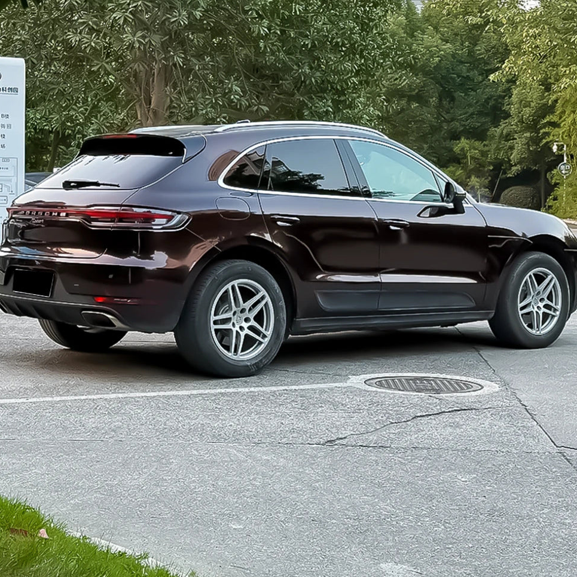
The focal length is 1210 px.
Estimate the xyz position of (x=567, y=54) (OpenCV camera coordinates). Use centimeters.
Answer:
(1004, -843, 4368)

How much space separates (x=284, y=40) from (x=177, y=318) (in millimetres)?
21208

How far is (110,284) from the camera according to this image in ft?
24.7

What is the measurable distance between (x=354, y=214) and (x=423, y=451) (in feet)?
9.86

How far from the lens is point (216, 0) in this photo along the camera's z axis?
85.9 ft

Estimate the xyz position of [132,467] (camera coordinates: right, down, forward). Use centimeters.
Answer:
(-70, 80, 540)

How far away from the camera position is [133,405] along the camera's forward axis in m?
6.93

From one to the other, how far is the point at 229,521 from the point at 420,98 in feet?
212

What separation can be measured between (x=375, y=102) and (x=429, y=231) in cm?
2464

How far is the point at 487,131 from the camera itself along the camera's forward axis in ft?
239

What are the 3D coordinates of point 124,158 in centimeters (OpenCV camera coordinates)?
(-111, -88, 817)

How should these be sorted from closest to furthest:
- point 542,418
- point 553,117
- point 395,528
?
point 395,528, point 542,418, point 553,117

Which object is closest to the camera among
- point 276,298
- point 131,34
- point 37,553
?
point 37,553

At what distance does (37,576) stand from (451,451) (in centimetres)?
278

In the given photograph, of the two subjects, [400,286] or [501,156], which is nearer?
[400,286]

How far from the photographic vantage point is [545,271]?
32.4ft

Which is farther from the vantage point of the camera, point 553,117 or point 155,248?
point 553,117

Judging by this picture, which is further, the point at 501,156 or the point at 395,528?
the point at 501,156

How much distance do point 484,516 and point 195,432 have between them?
1.91 meters

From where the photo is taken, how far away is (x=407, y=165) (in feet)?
30.2

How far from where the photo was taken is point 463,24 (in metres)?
72.2

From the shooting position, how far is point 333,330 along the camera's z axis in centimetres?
863

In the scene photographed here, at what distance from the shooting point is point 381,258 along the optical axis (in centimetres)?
877
